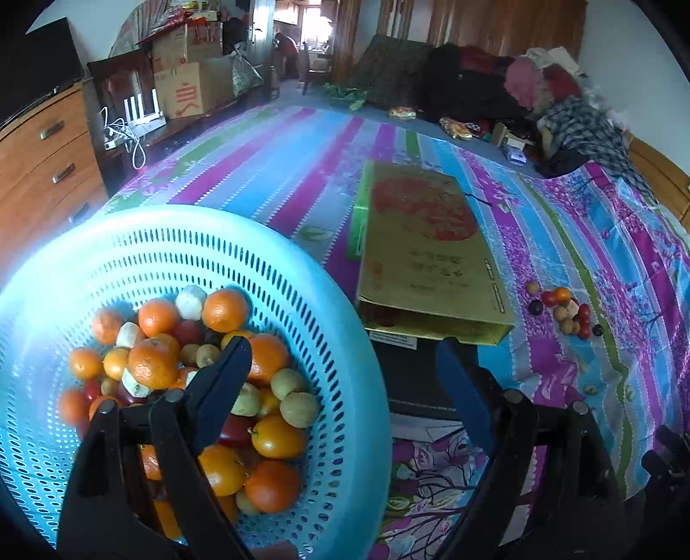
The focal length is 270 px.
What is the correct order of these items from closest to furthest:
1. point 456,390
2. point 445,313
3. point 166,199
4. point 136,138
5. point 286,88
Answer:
point 456,390
point 445,313
point 166,199
point 136,138
point 286,88

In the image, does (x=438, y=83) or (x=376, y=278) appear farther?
(x=438, y=83)

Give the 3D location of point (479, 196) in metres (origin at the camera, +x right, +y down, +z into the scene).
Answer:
(0.337, -0.191, 0.563)

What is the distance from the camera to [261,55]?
1.66 meters

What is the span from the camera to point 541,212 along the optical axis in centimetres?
59.8

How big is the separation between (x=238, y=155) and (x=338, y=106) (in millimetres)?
626

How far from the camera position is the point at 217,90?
116.1 cm

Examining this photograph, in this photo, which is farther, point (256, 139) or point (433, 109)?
point (433, 109)

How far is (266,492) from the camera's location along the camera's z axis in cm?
11.5

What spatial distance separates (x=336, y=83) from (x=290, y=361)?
6.794ft

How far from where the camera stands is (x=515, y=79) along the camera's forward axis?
0.93 meters

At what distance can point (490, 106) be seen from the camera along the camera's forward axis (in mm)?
1110

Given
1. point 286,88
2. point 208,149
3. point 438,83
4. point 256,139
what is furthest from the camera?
point 286,88

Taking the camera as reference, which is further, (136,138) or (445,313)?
(136,138)

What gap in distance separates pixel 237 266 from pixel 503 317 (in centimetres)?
20.4

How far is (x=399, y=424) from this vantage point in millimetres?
162

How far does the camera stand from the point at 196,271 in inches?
8.09

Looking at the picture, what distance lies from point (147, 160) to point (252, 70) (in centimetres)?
109.9

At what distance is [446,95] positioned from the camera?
1.18 m

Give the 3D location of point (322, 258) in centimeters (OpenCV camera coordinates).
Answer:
(-2.4, -2.1, 34.2)

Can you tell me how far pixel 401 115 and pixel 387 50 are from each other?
3.288 ft

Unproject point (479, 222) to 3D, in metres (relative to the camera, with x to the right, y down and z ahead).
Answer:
(0.281, -0.105, 0.477)

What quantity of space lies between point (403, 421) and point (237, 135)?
73.6cm
